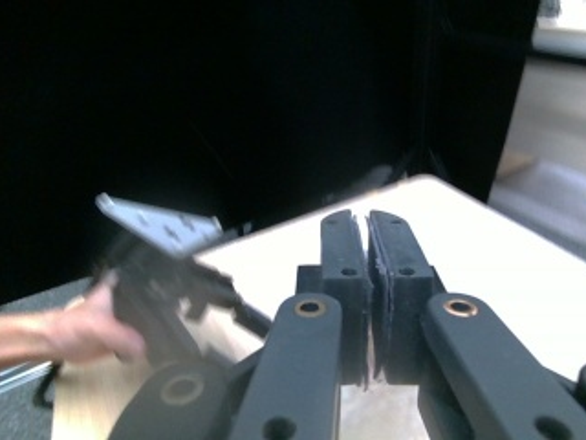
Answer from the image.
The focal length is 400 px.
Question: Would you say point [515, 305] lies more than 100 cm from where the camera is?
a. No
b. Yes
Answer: a

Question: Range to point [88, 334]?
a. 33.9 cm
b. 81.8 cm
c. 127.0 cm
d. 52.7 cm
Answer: a

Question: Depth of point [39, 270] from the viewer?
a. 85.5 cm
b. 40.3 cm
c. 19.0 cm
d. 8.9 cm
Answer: a

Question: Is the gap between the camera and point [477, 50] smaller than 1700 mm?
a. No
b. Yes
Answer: b

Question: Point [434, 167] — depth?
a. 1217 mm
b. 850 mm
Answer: a

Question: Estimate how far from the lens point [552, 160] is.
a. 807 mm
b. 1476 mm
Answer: b

